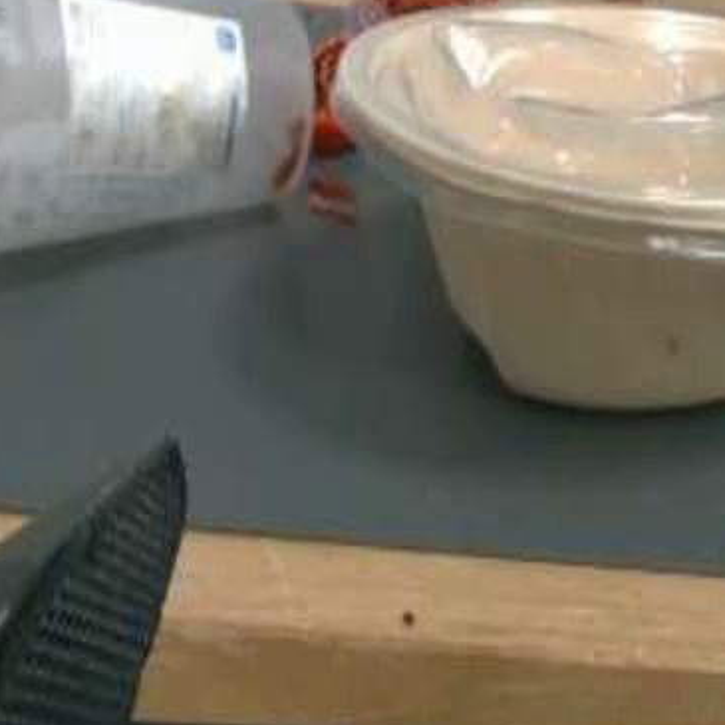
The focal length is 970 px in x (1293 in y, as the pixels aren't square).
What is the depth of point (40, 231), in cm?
29.6
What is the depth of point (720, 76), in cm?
35.7
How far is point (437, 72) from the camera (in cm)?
27.7
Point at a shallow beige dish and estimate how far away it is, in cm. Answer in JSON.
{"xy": [668, 197], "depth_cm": 22.1}
